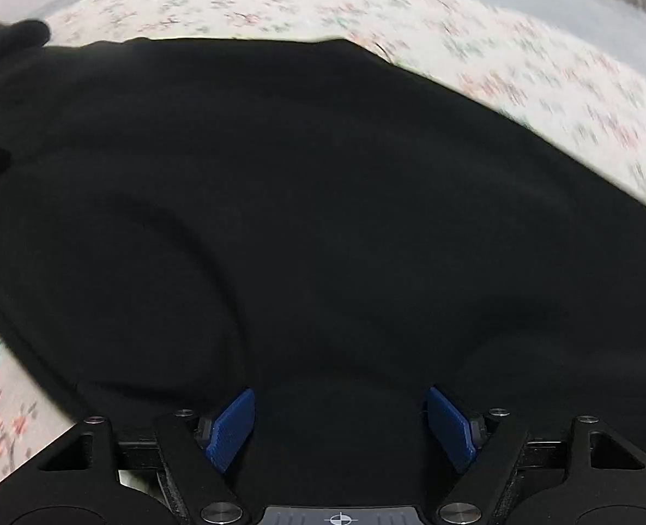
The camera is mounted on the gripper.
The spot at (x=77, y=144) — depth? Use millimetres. Approx. 199 millimetres
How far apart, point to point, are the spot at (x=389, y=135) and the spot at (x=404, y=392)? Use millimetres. Approx. 126 millimetres
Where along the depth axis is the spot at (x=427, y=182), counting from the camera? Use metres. Approx. 0.180 metres
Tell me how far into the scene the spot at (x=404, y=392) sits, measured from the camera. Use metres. Approx. 0.122 metres
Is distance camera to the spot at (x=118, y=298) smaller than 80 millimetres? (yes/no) No
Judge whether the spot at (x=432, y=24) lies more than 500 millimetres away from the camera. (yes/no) No
